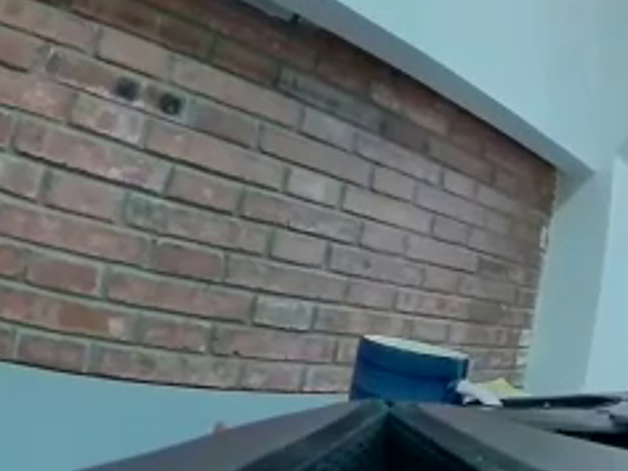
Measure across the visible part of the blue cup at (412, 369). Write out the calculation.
True span ≈ 6.5 cm
Opposite edges: (355, 368), (467, 371)
Span in the image = √((467 − 355)² + (371 − 368)²) = 112 px
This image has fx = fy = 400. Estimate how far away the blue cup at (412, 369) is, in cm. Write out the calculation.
Distance from the camera = focal length × true span / span in the image = 400 × 6.5 / 112 = 23.2 cm
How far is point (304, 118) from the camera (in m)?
0.718
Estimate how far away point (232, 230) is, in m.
0.643
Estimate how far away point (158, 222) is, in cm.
57.6
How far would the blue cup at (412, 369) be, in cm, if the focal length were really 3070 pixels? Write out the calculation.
Distance from the camera = focal length × true span / span in the image = 3070 × 6.5 / 112 = 178.2 cm
